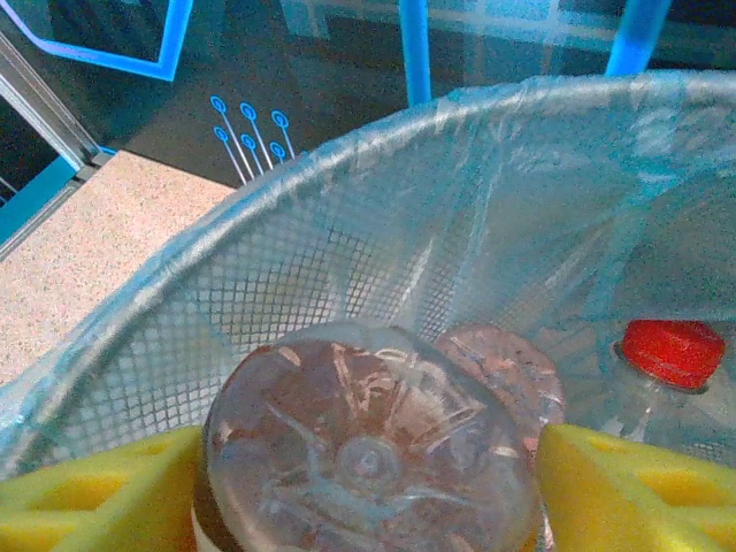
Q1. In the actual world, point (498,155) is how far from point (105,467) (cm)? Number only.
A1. 11.7

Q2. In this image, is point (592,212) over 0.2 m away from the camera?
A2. No

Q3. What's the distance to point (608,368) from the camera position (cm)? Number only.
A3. 17.8

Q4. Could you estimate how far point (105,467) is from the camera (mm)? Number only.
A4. 71

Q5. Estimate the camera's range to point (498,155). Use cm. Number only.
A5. 12.8

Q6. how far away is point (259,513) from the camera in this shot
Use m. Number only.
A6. 0.063

